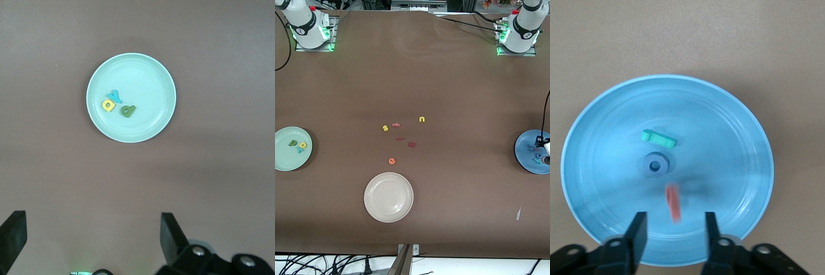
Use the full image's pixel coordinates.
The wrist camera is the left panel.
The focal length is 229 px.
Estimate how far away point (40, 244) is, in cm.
64.4
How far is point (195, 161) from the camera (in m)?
0.563
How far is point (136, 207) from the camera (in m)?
0.601
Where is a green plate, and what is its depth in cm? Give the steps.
Position in the image: (147, 85)
Endpoints: (86, 97), (176, 97)
Size in pixels = 176 - 86 = 90 px
Physical size ≈ 19.9 cm
Distance from the camera = focal length · physical size / size in pixels = 229 · 19.9 / 90 = 50.6 cm
